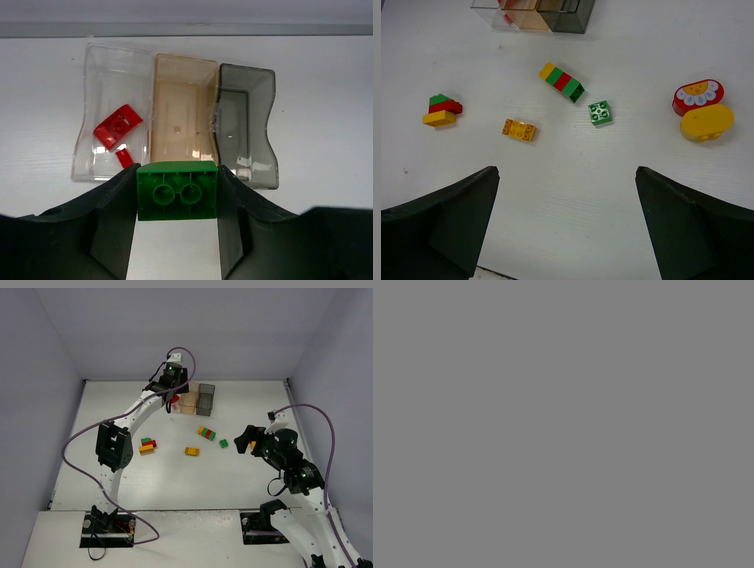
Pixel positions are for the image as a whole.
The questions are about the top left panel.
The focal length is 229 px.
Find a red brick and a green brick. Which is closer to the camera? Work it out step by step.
Red brick: at (117, 125), depth ≈ 29.5 cm
Green brick: at (177, 191), depth ≈ 12.1 cm
Comparison: 12.1 < 29.5
Closer to the camera: green brick
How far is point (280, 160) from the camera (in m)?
0.362
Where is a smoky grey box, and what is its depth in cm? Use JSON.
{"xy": [265, 128], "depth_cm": 36.5}
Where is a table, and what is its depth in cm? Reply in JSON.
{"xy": [326, 116], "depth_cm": 39.2}
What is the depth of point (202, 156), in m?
0.337
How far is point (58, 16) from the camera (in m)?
0.320
